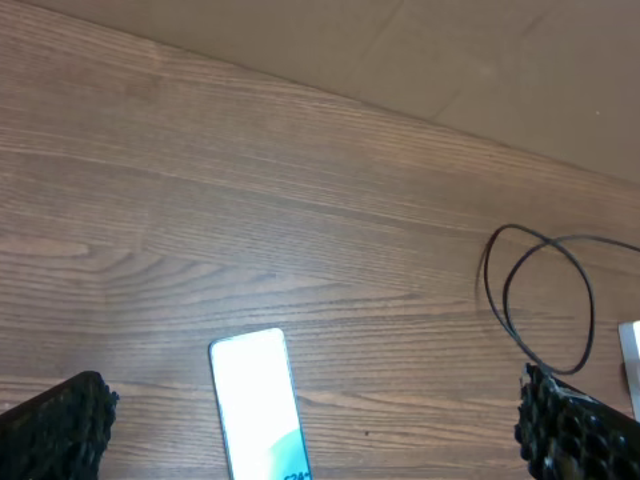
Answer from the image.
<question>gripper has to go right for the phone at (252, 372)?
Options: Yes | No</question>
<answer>No</answer>
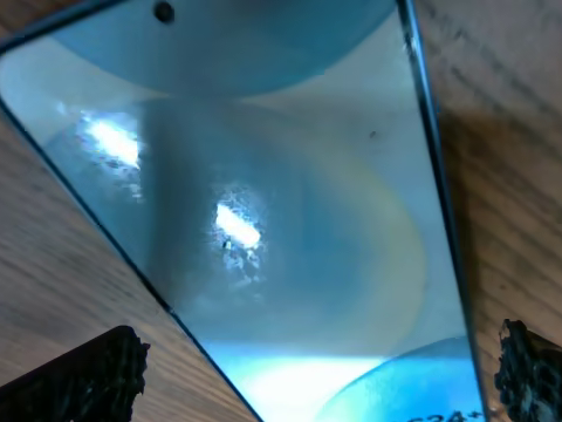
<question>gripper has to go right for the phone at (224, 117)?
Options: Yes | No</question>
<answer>No</answer>
